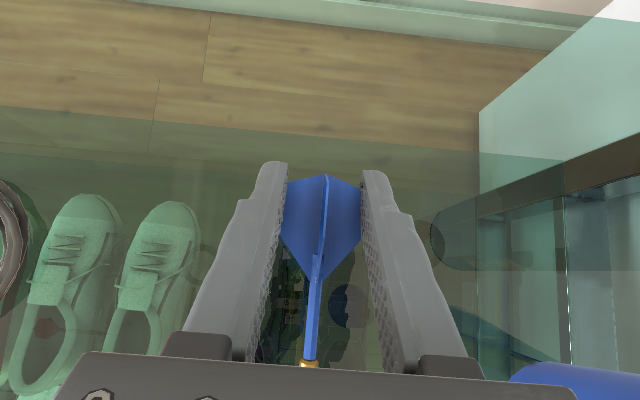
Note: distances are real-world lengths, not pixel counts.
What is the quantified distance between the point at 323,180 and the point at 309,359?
0.072m

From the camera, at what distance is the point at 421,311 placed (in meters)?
0.089

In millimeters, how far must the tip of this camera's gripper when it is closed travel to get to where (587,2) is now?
1012

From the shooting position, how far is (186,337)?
0.239 feet

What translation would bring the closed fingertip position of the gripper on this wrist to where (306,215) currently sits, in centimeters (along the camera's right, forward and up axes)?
(-0.7, -1.4, -1.4)

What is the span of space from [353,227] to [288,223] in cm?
2.7

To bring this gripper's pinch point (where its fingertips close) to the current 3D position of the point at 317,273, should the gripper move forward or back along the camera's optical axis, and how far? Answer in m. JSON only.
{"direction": "back", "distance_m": 0.020}

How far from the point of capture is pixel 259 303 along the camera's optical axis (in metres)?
0.094

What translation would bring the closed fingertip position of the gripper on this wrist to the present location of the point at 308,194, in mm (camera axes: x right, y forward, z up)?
(-6, -13, -5)

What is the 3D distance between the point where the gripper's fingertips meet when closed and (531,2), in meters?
0.957

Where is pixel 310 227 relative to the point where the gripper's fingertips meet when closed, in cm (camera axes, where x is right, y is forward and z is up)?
(-0.5, -1.4, -1.9)

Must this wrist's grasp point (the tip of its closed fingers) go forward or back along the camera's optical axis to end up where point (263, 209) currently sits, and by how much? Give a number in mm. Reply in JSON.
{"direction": "back", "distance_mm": 44}

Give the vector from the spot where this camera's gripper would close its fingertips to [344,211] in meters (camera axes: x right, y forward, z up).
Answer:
(0.009, -0.013, -0.012)

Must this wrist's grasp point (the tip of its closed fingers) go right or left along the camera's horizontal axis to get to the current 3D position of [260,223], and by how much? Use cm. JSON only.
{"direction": "left", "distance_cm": 2.0}

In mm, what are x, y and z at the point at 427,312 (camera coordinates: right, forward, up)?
(25, 89, -27)

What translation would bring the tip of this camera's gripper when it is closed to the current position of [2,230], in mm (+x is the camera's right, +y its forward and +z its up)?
(-144, 0, -21)

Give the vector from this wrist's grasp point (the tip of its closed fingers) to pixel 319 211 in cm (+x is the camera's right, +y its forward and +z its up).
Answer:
(-0.2, -1.3, -1.2)

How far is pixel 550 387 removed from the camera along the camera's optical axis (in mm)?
62

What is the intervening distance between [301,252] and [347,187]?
33 millimetres

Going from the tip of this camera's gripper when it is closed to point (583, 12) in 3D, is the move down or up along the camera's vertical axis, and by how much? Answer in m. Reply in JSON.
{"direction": "up", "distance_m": 0.433}
